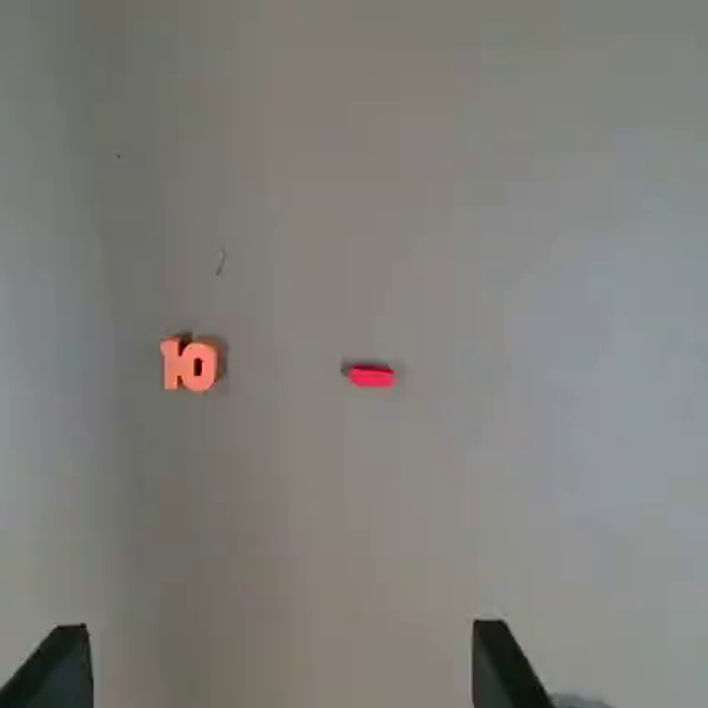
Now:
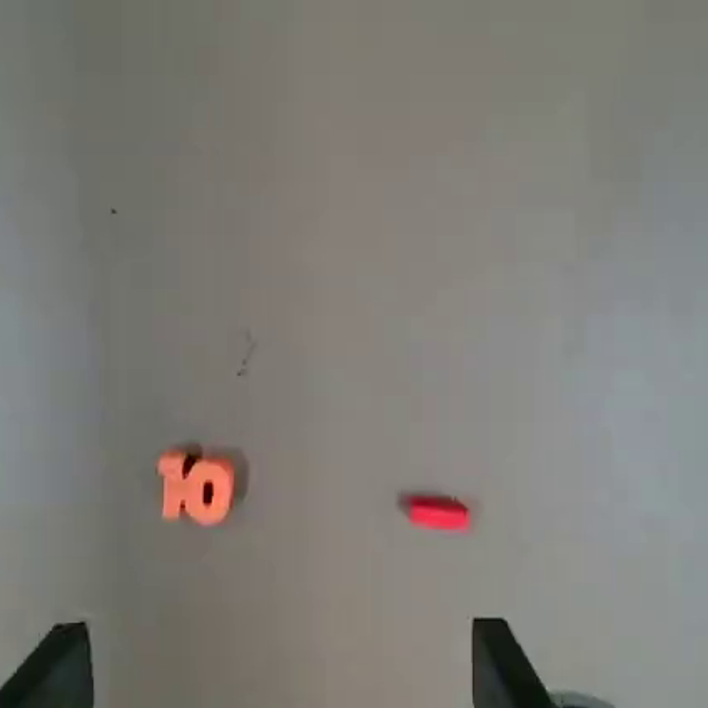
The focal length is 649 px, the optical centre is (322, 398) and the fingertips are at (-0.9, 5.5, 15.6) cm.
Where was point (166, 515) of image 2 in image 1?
[166, 386]
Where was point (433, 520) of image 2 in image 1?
[366, 379]
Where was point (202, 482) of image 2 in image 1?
[193, 358]
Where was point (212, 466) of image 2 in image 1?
[201, 346]
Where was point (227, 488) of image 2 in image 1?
[213, 362]
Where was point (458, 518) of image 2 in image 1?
[386, 378]
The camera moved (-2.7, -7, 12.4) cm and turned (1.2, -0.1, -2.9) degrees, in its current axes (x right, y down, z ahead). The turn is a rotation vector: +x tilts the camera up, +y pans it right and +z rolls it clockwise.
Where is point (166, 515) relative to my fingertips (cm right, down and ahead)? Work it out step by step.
Match in image 1: (166, 386)
Lens distortion: small
With the camera's turn undone = (166, 386) rotated by (-1.2, 0.1, 2.9) degrees = (168, 392)
Disparity in y = 392 - 515 = -123 px
Pixels from centre = 392 - 398 = -6 px
Depth = (focal length · move down - pixels from centre · move ahead) / disparity = (649 · (-7) - (-6) · 12.4) / (-123) = (-4543 - (-74.4)) / (-123) = -4468.6 / (-123) = 36.3 cm
Right of the camera = (x - centre x) · depth / focal length = (166 - 322) · 36.3 / 649 = -8.7 cm
Down from the camera = (y - centre y) · depth / focal length = (515 - 398) · 36.3 / 649 = 6.5 cm
From the fingertips = (right, down, depth) - fingertips = (-8.7, 6.5, 36.3) - (-0.9, 5.5, 15.6) = (-7.8, 1.0, 20.7) cm
Would the fingertips close on that exact spot? no
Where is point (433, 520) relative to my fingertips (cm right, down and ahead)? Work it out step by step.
Match in image 1: (366, 379)
Lens distortion: small
With the camera's turn undone = (366, 379) rotated by (-1.2, 0.1, 2.9) degrees = (368, 395)
Disparity in y = 395 - 520 = -125 px
Pixels from centre = 395 - 398 = -3 px
Depth = (focal length · move down - pixels from centre · move ahead) / disparity = (649 · (-7) - (-3) · 12.4) / (-125) = (-4543 - (-37.2)) / (-125) = -4505.8 / (-125) = 36.0 cm
Right of the camera = (x - centre x) · depth / focal length = (433 - 322) · 36.0 / 649 = 6.2 cm
Down from the camera = (y - centre y) · depth / focal length = (520 - 398) · 36.0 / 649 = 6.8 cm
From the fingertips = (right, down, depth) - fingertips = (6.2, 6.8, 36.0) - (-0.9, 5.5, 15.6) = (7.1, 1.3, 20.4) cm
Would the fingertips close on that exact spot? no
